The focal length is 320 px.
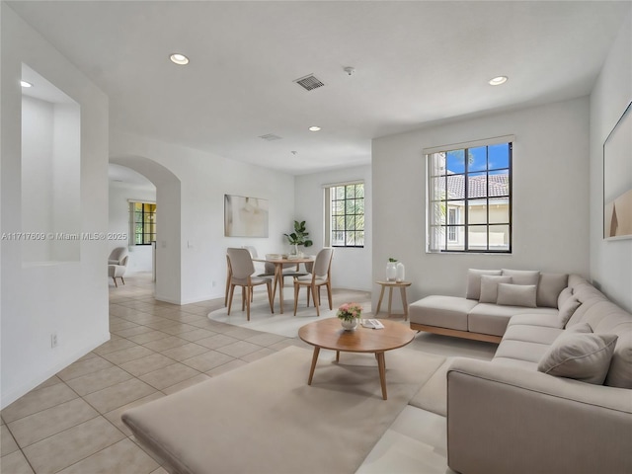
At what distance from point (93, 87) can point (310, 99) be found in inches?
88.9

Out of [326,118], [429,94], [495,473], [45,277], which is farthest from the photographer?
[326,118]

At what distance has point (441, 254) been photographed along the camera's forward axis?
14.5ft

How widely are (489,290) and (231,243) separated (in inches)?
185

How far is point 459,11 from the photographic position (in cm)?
218

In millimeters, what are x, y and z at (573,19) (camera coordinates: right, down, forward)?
(1846, -1563, 2273)

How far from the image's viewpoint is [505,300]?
3.45 m

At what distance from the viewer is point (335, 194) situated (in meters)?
7.54

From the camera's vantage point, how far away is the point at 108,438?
1830 mm

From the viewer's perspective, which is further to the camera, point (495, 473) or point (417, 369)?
point (417, 369)

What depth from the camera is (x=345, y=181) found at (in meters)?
7.18

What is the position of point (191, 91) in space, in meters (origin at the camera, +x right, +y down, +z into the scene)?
(-1.35, -1.58, 3.43)

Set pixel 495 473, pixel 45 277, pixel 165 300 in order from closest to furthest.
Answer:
pixel 495 473, pixel 45 277, pixel 165 300

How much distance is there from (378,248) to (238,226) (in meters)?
3.06

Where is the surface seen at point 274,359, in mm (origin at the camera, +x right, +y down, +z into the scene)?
(-390, 1142, 2941)

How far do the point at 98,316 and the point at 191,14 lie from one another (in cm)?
307

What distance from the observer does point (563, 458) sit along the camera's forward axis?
124 cm

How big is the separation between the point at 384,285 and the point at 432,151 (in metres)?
2.02

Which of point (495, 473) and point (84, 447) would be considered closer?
point (495, 473)

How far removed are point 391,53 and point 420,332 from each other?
10.1 feet

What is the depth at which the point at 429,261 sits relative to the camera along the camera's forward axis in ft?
14.8

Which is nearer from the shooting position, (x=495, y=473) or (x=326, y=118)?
(x=495, y=473)

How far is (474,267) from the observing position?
4148mm
